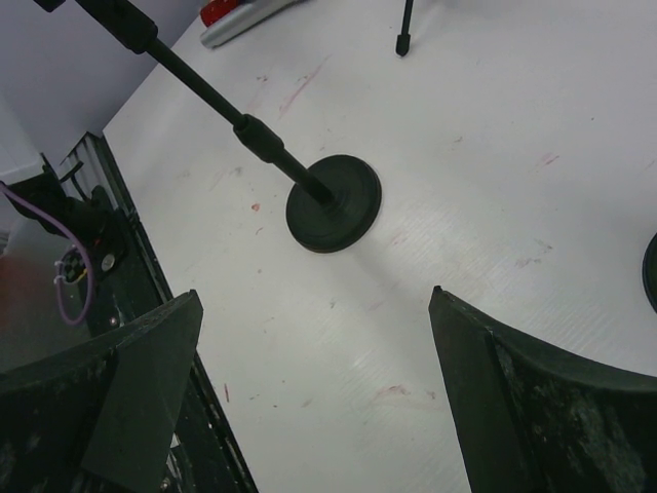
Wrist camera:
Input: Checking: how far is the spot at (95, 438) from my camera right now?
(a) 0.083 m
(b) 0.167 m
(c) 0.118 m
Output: a
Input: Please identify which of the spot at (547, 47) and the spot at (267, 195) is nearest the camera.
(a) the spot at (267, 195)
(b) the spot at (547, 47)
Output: b
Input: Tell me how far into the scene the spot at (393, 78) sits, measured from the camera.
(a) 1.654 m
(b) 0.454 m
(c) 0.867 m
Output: b
